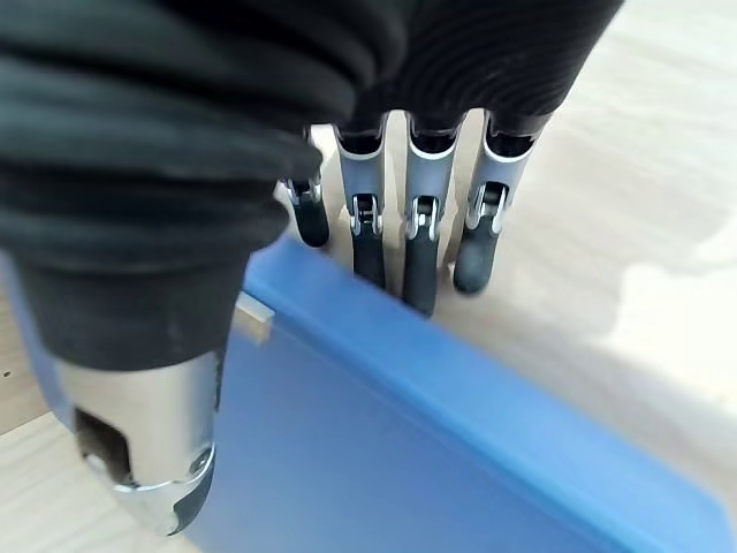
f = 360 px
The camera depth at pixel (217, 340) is 67 millimetres.
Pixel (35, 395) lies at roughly 261 millimetres from the camera.
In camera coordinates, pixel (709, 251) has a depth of 134 millimetres.
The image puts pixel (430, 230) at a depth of 136 millimetres.
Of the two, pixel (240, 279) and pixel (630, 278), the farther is pixel (630, 278).
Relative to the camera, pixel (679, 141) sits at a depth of 127 millimetres.
